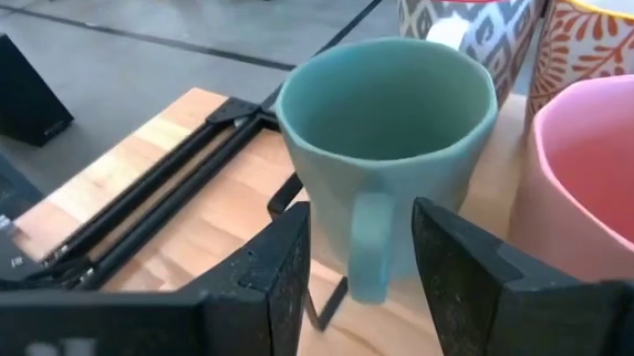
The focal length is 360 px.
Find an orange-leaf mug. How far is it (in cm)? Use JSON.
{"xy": [611, 33], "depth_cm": 15.5}
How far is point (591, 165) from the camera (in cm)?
15.0
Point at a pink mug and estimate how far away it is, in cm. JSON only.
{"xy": [629, 153], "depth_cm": 14.7}
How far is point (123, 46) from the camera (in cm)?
277.8
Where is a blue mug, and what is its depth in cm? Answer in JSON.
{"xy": [387, 102], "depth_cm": 17.0}
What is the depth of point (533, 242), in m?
0.116
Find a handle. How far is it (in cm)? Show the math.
Pixel: (373, 212)
Edges: (366, 302), (374, 192)
Apparent size = √((374 − 366)² + (302 − 192)²) = 110 px
Physical size ≈ 3.7 cm
Distance from the camera = focal length × physical size ÷ apparent size = 360 × 3.7 ÷ 110 = 12.1 cm
